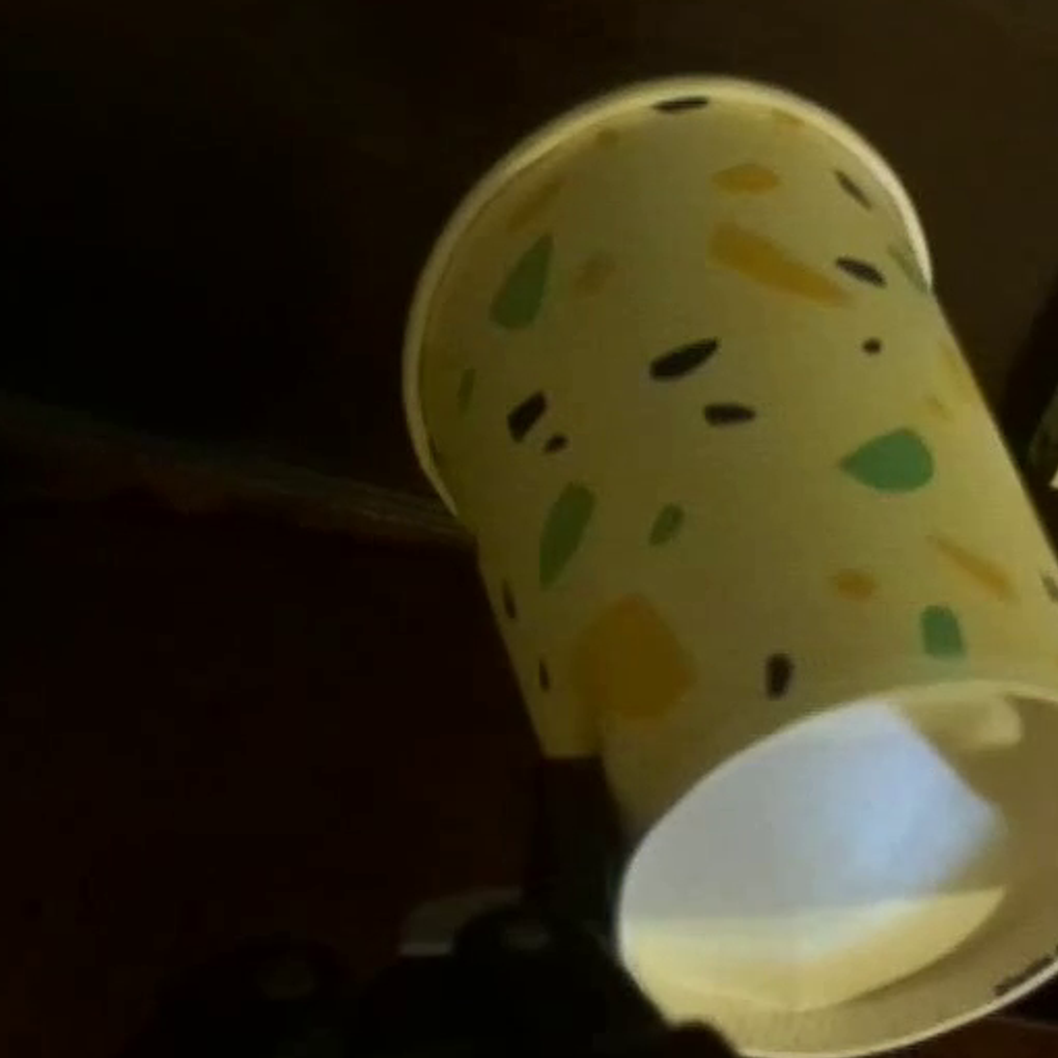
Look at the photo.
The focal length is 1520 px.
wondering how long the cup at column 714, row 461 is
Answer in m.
~0.129 meters.
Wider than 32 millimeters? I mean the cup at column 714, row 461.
Yep.
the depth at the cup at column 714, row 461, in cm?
~16.5 centimeters.
